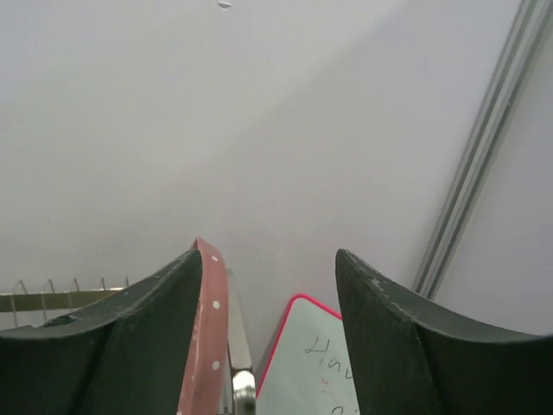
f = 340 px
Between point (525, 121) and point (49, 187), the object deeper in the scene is point (525, 121).
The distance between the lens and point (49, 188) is 39.7 centimeters.
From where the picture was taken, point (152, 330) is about 8.8 centimeters away.
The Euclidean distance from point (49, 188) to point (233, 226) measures 23.0 centimeters.
